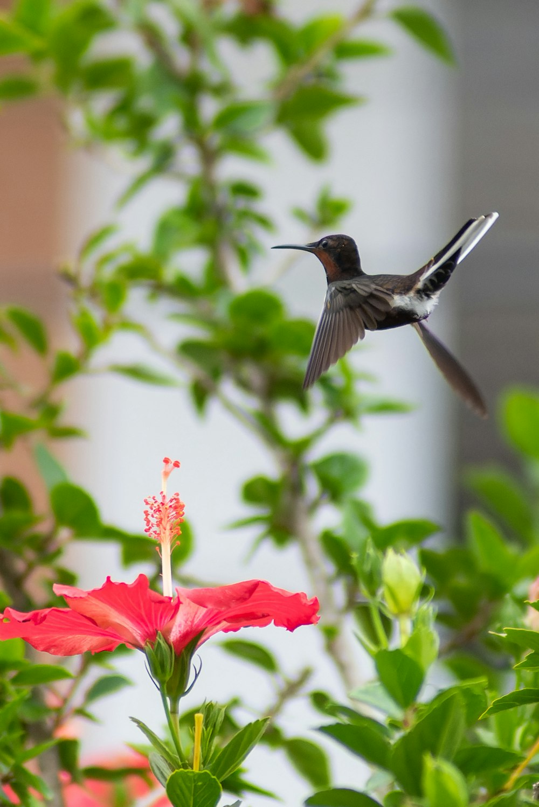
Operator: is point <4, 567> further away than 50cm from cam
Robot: yes
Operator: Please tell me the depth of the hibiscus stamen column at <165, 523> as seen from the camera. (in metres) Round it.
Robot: 0.77m
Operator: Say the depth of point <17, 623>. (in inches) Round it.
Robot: 27in
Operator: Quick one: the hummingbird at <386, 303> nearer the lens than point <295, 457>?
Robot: yes
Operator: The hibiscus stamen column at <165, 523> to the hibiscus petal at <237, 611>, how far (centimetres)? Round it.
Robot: 10cm
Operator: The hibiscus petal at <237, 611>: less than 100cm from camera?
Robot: yes
